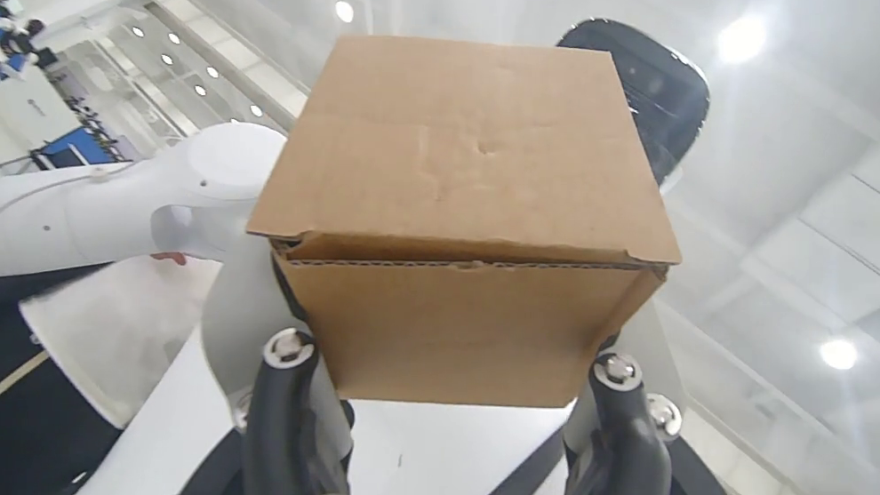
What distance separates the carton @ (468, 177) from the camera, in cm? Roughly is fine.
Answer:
9
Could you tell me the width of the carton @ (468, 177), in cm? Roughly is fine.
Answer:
8
